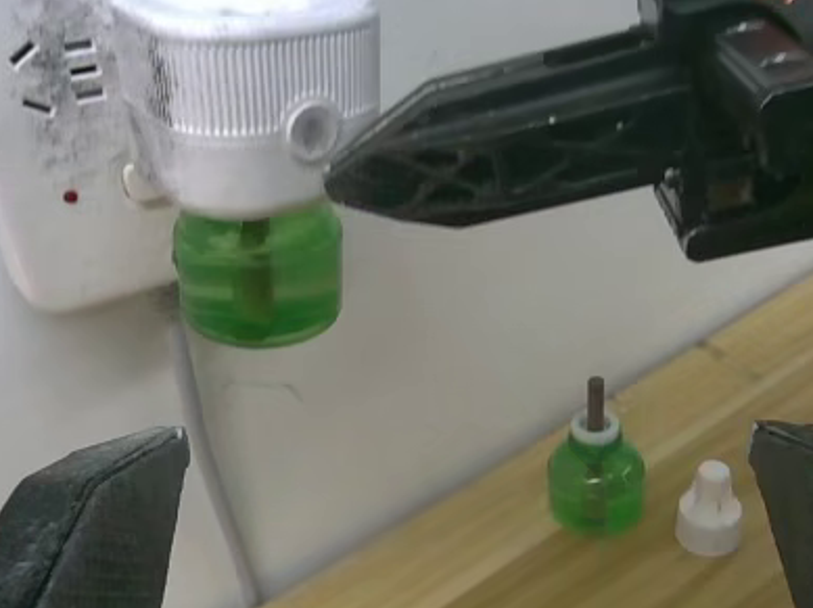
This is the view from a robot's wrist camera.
[request] Counting the green liquid bottle at 260,272 and the spare green bottle at 592,479, how many lie further left in the image than the spare green bottle at 592,479: one or none?
[reply] One.
[request] A tight bounding box around the small white cap at 707,506 must grow to also include the green liquid bottle at 260,272. Which side edge has to be pushed outward, the right or left one?
[reply] Left.
[request] Considering only the small white cap at 707,506 and the green liquid bottle at 260,272, is the small white cap at 707,506 in the foreground or the background?
[reply] The background.
[request] Which side of the frame should the arm head for if it wants to touch the spare green bottle at 592,479: left or right?
[reply] Right.
[request] Suppose a person claims the spare green bottle at 592,479 is closer to the lens than the green liquid bottle at 260,272. Is that person right or wrong?
[reply] Wrong.
[request] If this photo were cut into a left photo and a right photo, which one, left or right, would the small white cap at 707,506 mostly be missing from?
[reply] Left.
